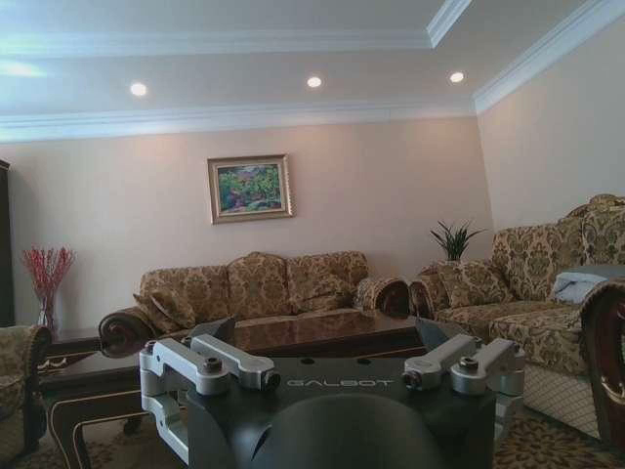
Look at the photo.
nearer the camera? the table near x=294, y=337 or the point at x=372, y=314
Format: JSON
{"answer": "table near x=294, y=337"}

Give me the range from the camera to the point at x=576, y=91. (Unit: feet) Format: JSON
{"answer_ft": 9.4}

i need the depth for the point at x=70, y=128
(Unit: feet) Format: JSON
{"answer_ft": 11.2}

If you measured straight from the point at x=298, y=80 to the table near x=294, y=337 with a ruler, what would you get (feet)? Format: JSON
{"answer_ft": 7.9}

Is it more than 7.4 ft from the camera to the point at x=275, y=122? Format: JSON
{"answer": true}

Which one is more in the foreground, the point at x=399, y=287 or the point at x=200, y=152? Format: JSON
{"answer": "point at x=399, y=287"}

